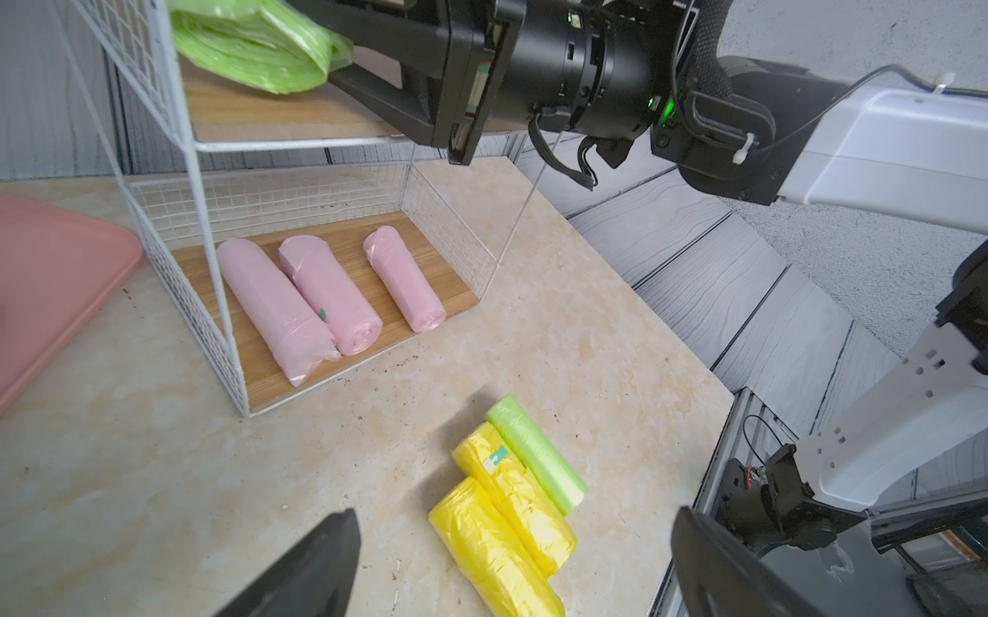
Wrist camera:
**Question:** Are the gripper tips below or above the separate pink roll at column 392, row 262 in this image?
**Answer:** below

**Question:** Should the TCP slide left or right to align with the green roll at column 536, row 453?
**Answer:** right

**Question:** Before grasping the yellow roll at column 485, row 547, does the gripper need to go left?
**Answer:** yep

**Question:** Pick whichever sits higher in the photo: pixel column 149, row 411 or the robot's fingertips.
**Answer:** pixel column 149, row 411

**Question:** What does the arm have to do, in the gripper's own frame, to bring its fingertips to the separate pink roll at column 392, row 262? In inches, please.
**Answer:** left: 5.2 in, down: 1.3 in, forward: 13.1 in

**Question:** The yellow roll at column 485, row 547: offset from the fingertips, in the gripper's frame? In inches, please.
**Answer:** left: 0.7 in, down: 7.6 in, forward: 4.6 in

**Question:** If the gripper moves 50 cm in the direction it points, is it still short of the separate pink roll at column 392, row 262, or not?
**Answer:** nope

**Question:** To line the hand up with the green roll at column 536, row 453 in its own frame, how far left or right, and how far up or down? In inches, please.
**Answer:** right: 1.2 in, down: 7.1 in

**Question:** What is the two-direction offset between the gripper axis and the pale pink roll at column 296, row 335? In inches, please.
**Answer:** left: 7.3 in, down: 2.2 in

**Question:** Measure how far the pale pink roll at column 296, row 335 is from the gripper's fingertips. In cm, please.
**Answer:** 28.2 cm

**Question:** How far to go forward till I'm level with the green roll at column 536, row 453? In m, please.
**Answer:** 0.199 m

